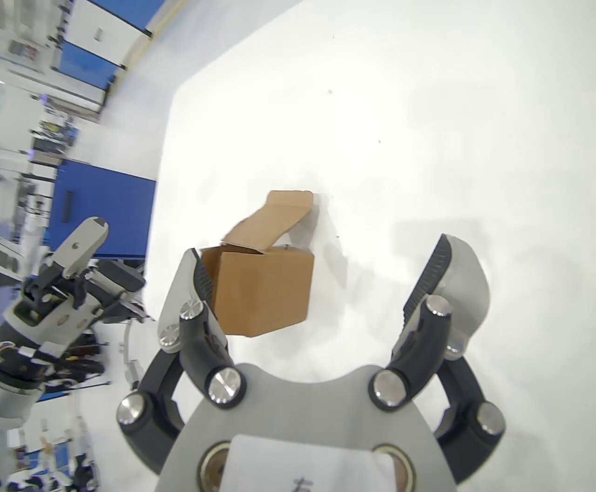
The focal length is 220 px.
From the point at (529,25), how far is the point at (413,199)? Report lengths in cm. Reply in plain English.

Measured point to point, the point at (529,25) and the point at (413,199) are 17.3 centimetres apart.

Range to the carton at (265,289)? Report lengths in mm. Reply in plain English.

The carton at (265,289) appears at a camera distance of 208 millimetres.

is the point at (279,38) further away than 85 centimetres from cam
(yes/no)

No.

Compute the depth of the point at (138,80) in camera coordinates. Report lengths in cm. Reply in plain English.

In this image, the depth of the point at (138,80) is roughly 326.7 centimetres.

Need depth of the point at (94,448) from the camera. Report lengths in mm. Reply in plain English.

The point at (94,448) lies at roughly 2782 millimetres from the camera.

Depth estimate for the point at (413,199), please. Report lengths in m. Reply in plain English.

The point at (413,199) lies at roughly 0.210 metres from the camera.

